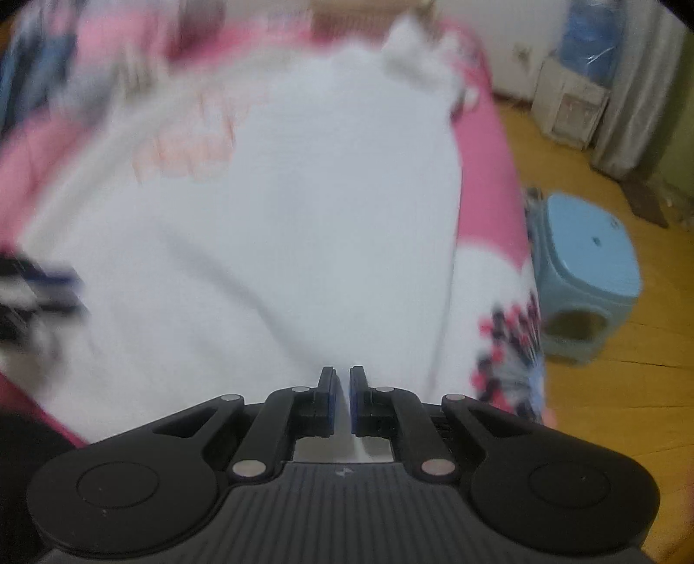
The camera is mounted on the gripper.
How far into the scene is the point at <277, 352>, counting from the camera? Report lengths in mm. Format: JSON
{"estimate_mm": 173}
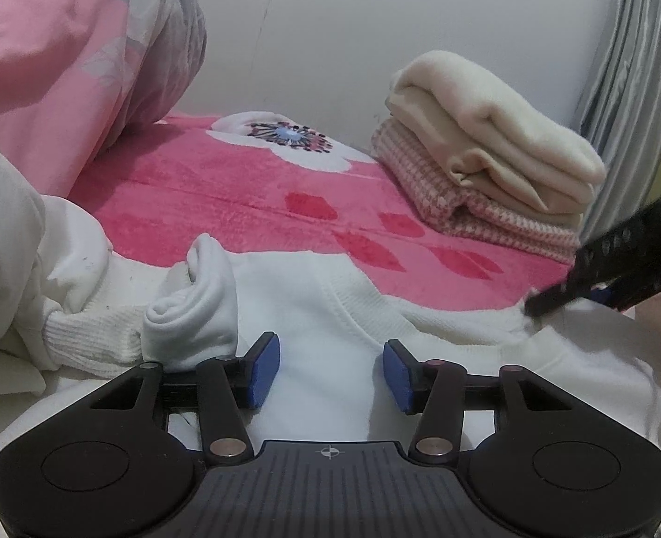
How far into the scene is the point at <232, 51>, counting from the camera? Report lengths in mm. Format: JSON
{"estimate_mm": 960}
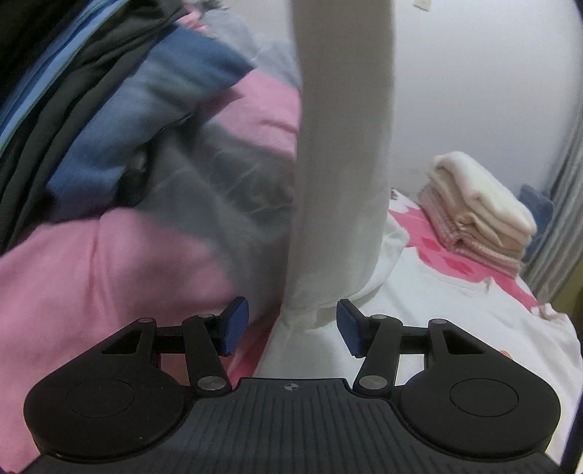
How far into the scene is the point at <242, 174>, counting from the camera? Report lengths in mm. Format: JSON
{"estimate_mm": 204}
